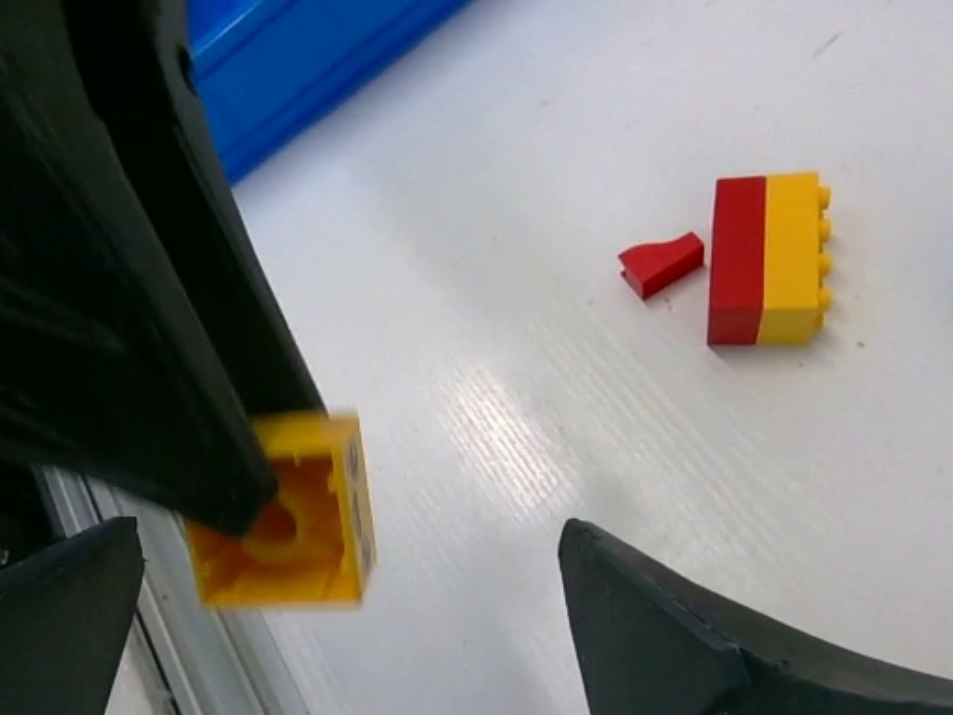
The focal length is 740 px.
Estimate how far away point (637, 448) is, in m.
0.315
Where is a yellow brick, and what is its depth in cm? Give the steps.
Location: (307, 553)
Edge pixels: (279, 416), (283, 605)
Size in pixels = √((283 − 279)² + (605 − 416)²) = 189 px
Physical size ≈ 3.4 cm
Distance from the camera = focal length × physical size ÷ size in pixels = 740 × 3.4 ÷ 189 = 13.3 cm
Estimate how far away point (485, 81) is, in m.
0.419
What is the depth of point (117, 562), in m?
0.138
